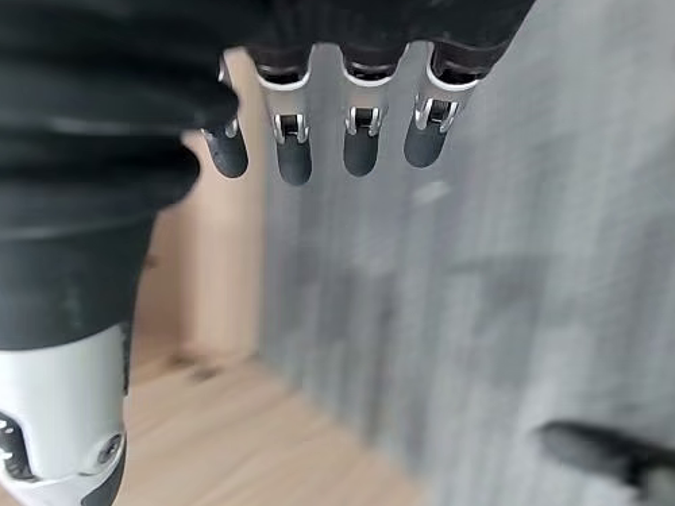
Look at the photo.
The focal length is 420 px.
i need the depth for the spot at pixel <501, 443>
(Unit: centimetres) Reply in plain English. The range from the camera to the spot at pixel <501, 443> is 64.4 cm.
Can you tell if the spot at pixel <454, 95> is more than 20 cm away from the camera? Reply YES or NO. NO.
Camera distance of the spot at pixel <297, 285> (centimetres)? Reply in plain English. Seen from the camera, the spot at pixel <297, 285> lies at a depth of 79.4 cm.
